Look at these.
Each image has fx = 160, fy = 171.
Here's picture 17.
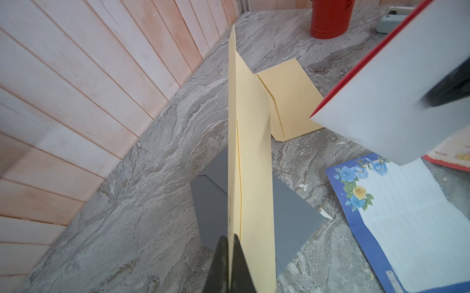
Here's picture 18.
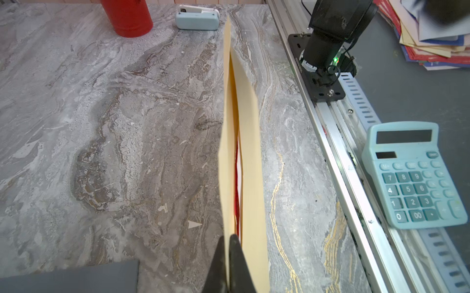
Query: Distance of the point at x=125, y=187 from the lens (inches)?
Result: 9.6 inches
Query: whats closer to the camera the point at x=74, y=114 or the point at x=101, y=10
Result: the point at x=74, y=114
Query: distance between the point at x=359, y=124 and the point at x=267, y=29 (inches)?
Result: 12.2 inches
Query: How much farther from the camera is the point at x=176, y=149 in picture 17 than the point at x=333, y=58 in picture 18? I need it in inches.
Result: 3.2 inches
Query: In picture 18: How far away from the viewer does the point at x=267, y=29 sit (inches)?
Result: 16.8 inches
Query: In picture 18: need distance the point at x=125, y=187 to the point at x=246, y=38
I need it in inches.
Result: 15.7 inches
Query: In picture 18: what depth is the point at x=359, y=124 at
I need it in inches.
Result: 12.3 inches
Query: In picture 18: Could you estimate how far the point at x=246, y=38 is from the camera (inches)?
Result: 15.9 inches
